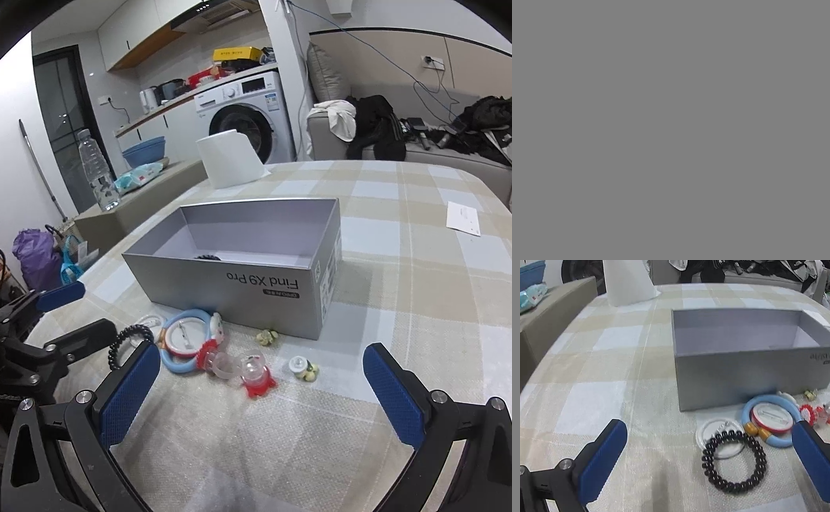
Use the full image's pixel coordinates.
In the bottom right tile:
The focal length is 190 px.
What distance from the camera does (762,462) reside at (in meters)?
0.128

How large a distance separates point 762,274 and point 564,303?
4.158 ft

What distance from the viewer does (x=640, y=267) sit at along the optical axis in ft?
1.319

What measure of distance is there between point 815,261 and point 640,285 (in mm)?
1328

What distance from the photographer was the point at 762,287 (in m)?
0.521

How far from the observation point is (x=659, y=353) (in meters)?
0.261

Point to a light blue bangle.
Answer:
(783,402)

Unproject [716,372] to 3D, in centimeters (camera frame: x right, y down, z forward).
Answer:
(3.4, -1.1, 15.4)

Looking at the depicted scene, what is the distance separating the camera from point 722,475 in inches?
5.31

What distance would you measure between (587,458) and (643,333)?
10.18 inches

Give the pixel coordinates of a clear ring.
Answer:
(708, 430)

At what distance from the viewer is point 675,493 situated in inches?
5.01

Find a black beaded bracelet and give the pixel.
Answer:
(732, 463)

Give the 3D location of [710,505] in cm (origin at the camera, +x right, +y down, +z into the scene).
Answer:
(2.2, 8.6, 11.8)

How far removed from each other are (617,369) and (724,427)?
5.96 inches

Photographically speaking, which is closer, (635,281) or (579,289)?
(635,281)

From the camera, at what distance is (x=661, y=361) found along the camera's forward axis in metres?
0.247

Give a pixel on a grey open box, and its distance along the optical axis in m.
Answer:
(754,371), 0.156 m

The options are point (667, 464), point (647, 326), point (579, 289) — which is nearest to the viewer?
point (667, 464)

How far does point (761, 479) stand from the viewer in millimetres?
122

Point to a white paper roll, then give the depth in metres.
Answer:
(626,279), 0.387 metres
